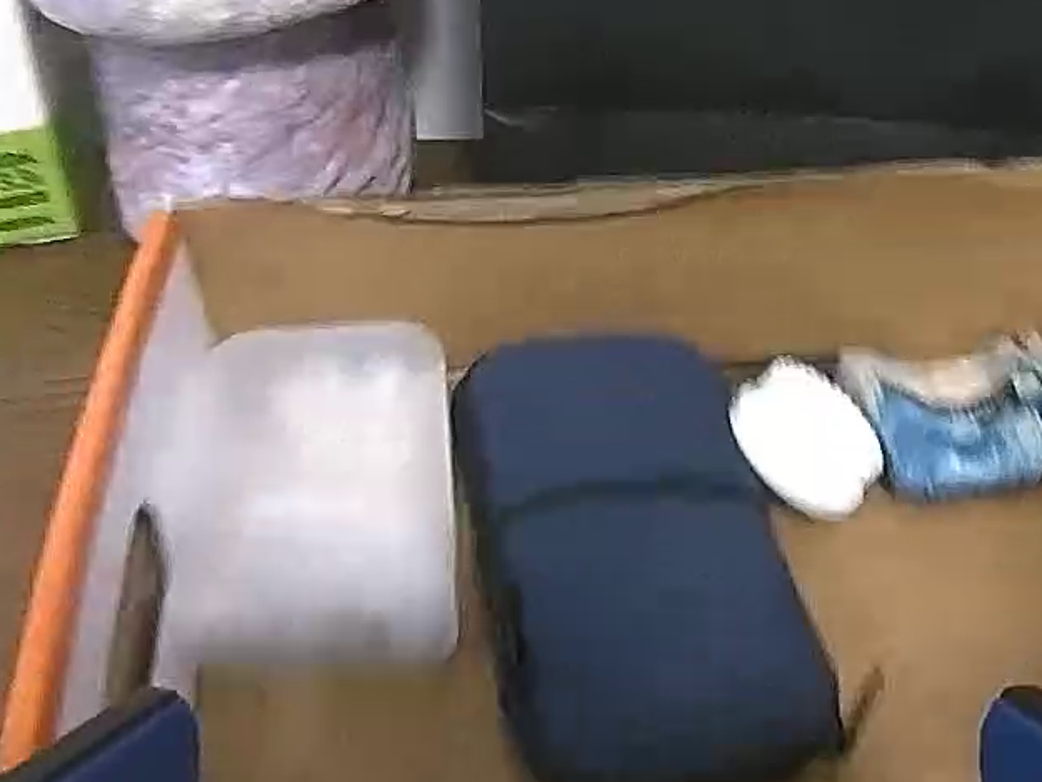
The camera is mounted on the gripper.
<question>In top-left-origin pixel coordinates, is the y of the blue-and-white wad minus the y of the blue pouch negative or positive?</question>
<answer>Negative.</answer>
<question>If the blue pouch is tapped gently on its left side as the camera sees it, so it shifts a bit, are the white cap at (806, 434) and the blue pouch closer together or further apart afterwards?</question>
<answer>Closer together.</answer>
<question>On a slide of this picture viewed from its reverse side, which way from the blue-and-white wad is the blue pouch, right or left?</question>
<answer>Right.</answer>
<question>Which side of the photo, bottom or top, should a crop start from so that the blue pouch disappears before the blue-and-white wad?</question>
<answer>Bottom.</answer>
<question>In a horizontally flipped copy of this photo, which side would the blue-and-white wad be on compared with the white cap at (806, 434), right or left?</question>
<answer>Left.</answer>
